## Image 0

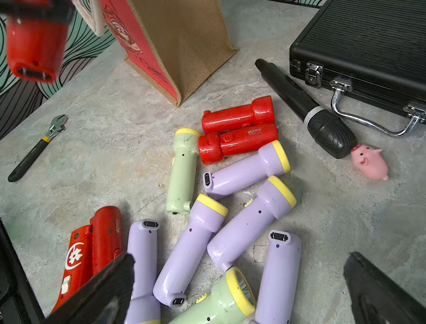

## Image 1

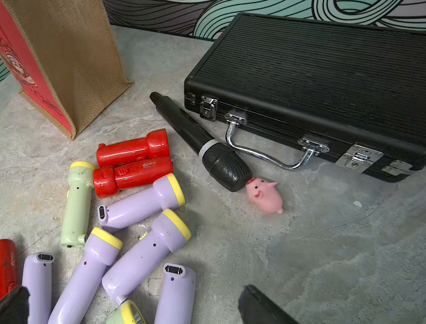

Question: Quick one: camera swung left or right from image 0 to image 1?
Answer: right

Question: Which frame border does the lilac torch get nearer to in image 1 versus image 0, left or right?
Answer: left

